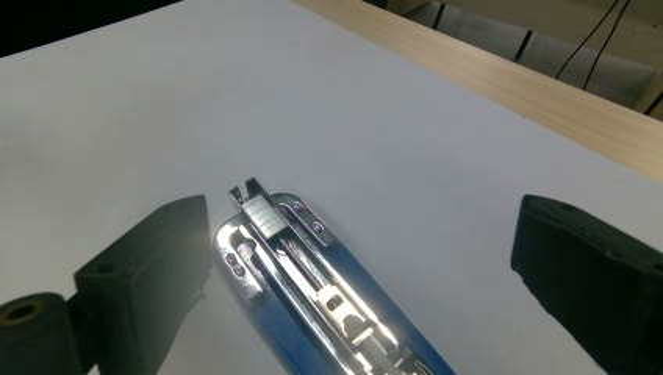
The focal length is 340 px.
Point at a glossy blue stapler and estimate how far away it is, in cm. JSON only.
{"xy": [332, 324], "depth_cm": 13.0}
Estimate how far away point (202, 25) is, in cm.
36.7
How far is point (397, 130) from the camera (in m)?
0.24
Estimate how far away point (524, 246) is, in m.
0.09
